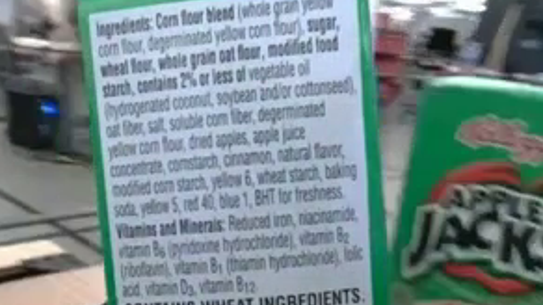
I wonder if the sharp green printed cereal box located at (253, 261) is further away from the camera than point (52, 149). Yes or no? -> No.
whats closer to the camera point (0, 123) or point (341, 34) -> Point (341, 34).
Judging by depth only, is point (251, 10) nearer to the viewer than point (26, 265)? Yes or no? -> Yes.
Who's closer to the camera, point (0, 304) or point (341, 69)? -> Point (341, 69).
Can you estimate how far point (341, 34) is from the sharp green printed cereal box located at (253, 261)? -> About 3.3 centimeters.
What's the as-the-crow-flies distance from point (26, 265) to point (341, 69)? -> About 61.9 centimeters.
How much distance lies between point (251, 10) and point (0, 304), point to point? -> About 23.6 centimeters.
